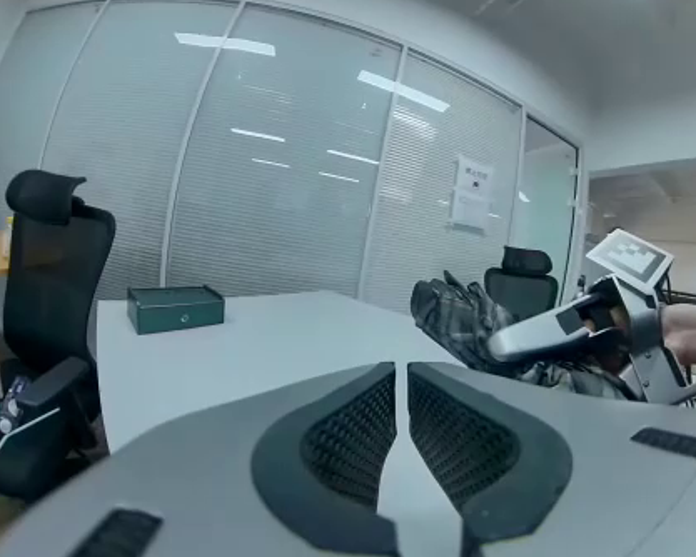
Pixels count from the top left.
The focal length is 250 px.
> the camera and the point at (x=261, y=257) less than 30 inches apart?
no
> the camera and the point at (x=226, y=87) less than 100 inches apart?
yes
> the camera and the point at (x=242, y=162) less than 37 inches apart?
no
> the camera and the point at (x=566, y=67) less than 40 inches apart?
no
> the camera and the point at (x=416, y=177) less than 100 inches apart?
yes
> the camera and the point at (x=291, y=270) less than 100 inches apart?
yes
